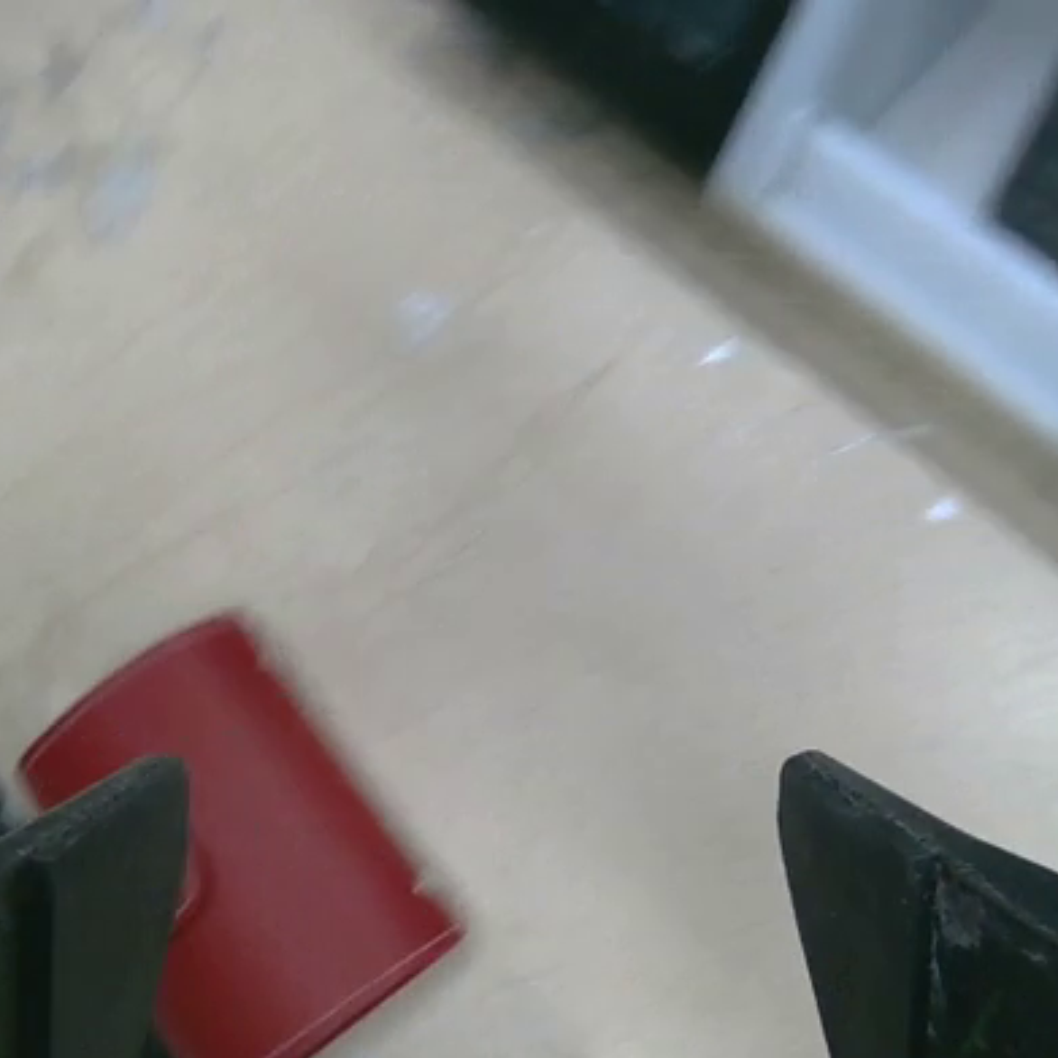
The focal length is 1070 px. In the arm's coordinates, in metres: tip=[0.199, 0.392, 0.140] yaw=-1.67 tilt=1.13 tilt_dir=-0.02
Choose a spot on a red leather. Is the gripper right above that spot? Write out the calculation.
Red leather: at (304, 918)
Spot straight below the gripper: (572, 837)
Offset right in the picture ≈ -0.062 m
Offset up in the picture ≈ -0.019 m
Picture right, in the arm's axes = (cos(yaw), sin(yaw)) = (cos(-1.67), sin(-1.67)) = (-0.099, -0.995)
Picture up, in the arm's axes = (-sin(yaw), cos(yaw)) = (0.995, -0.099)
Move = offset right * picture right + offset up * picture up = -0.062 * (-0.099, -0.995) + (-0.019) * (0.995, -0.099) = (-0.013, 0.064) m
New position = tip + move = (0.199, 0.392) + (-0.013, 0.064) = (0.186, 0.456) m
Length of the move = sqrt((-0.013)^2 + 0.064^2) = 0.065 m
Lined up (within 0.02 m)? 0.065 >= 0.02, so no
